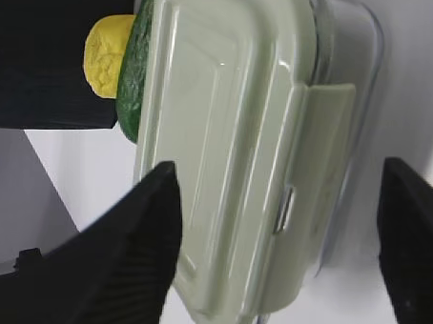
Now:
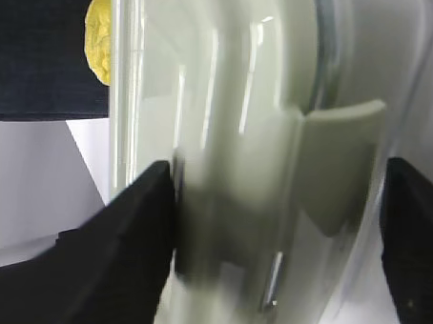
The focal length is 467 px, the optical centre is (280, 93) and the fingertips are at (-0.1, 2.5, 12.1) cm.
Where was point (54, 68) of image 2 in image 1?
[54, 81]
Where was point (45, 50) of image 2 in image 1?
[47, 65]
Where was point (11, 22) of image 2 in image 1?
[22, 40]
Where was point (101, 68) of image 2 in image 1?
[97, 81]
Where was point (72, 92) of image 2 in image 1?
[66, 103]
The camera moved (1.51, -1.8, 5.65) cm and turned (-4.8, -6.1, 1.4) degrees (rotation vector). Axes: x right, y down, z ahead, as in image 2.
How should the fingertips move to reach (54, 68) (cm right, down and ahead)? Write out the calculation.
Match in image 1: (54, 81)
Lens distortion: small
Without the rotation = (54, 81) rotated by (4.8, 6.1, -1.4) degrees = (111, 48)
Shift in x = 111 − 54 = 57 px
Pixels from centre = 111 − 280 = -169 px
Depth = (focal length × move right − pixels from centre × move ahead) ÷ shift = (467 × 1.51 − (-169) × 5.65) ÷ 57 = (705.17 − (-954.85)) ÷ 57 = 1660.02 ÷ 57 = 29.1 cm
Right of the camera ≈ -13.9 cm
Down from the camera ≈ -1.6 cm
Offset = (right, down, depth) − fingertips = (-13.9, -1.6, 29.1) − (-0.1, 2.5, 12.1) = (-13.8, -4.1, 17.0) cm
Is that point where the fingertips would close? no
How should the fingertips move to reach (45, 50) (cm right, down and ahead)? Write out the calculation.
Match in image 1: (47, 65)
Lens distortion: small
Without the rotation = (47, 65) rotated by (4.8, 6.1, -1.4) degrees = (104, 33)
Shift in x = 104 − 45 = 59 px
Pixels from centre = 104 − 280 = -176 px
Depth = (focal length × move right − pixels from centre × move ahead) ÷ shift = (467 × 1.51 − (-176) × 5.65) ÷ 59 = (705.17 − (-994.4)) ÷ 59 = 1699.57 ÷ 59 = 28.8 cm
Right of the camera = (x − centre x) × depth ÷ focal length = (45 − 280) × 28.8 ÷ 467 = -14.5 cm
Down from the camera = (y − centre y) × depth ÷ focal length = (50 − 93) × 28.8 ÷ 467 = -2.7 cm
Offset = (right, down, depth) − fingertips = (-14.5, -2.7, 28.8) − (-0.1, 2.5, 12.1) = (-14.4, -5.2, 16.7) cm
Is that point where the fingertips would close? no
